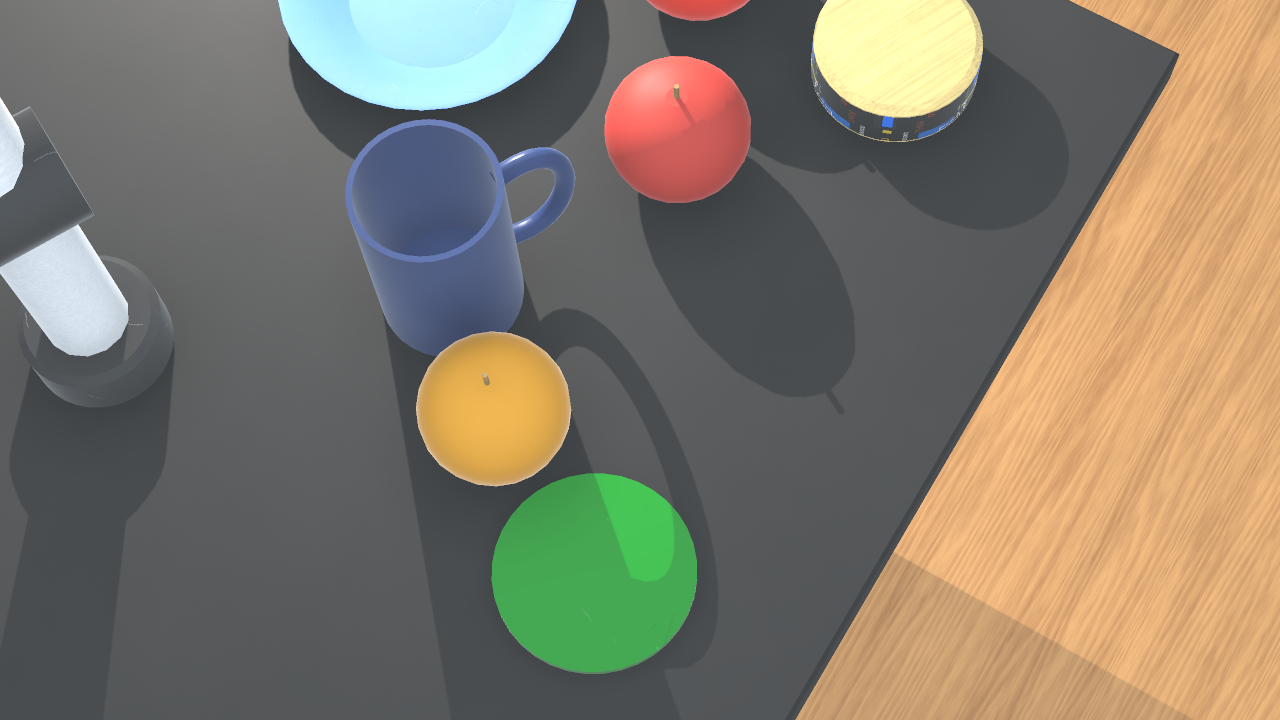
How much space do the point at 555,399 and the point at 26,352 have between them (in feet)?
0.847

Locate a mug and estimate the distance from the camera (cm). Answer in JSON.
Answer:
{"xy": [438, 212], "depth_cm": 105.9}

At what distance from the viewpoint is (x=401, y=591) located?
1.010 meters

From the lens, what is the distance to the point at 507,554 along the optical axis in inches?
39.82

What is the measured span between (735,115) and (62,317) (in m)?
0.330

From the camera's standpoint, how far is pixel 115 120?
1109 mm

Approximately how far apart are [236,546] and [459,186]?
7.95 inches

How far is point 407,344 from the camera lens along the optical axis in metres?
1.057

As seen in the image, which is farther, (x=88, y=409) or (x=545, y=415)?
(x=88, y=409)

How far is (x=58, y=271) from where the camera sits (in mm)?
942

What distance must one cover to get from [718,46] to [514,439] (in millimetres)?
261

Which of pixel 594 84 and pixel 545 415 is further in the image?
pixel 594 84

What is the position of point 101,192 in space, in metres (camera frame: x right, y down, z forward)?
(-0.275, -0.085, 1.094)

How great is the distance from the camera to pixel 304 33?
1.103 meters

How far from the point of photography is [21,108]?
1.113 meters

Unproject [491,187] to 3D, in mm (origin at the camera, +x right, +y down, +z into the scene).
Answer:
(-70, -81, 1005)

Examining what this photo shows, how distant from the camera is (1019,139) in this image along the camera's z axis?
108.9cm
